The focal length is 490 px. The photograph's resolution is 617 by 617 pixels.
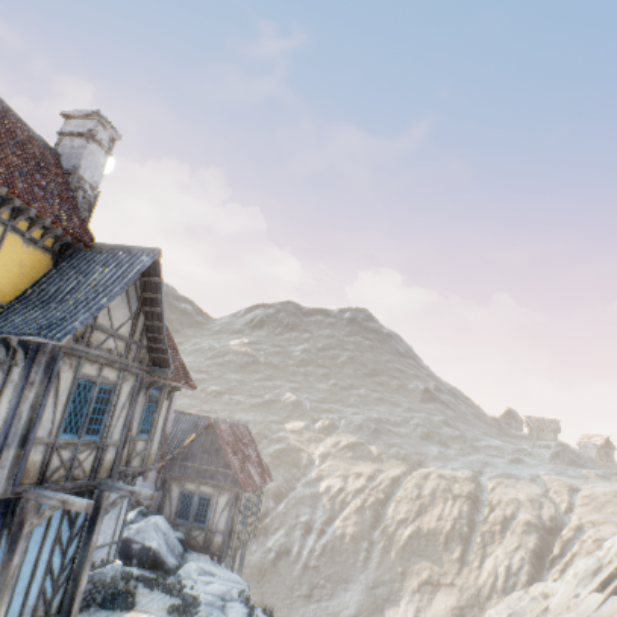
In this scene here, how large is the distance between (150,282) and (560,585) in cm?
4336

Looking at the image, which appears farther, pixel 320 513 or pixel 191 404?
pixel 191 404

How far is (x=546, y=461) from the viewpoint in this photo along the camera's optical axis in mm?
82230

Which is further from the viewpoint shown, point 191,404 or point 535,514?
point 191,404

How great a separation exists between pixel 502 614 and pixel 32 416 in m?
42.7

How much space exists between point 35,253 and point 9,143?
283cm

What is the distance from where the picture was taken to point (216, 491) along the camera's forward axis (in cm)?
2514

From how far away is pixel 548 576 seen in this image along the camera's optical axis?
45084mm

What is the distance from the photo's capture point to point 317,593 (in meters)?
44.3

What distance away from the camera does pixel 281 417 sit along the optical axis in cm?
8207

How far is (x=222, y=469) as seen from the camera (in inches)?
993

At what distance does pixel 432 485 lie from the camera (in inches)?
2379

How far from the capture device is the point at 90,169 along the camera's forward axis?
15.3 m

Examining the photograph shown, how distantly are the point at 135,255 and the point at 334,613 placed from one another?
39.6 meters

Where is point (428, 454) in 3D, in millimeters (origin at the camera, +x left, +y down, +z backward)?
(-17767, 21131, -75408)

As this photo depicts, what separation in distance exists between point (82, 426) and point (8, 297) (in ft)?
11.6

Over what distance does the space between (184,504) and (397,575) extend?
2961 cm

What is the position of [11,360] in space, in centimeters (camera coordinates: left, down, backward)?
(637, 104, -1050)

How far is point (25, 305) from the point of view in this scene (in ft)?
37.2

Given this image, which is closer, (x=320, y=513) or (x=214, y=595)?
(x=214, y=595)

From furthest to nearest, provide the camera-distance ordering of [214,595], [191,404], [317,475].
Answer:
1. [191,404]
2. [317,475]
3. [214,595]

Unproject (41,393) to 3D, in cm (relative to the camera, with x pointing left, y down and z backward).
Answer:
(565, 173, -1047)

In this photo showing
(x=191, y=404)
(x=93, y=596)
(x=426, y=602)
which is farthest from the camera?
(x=191, y=404)
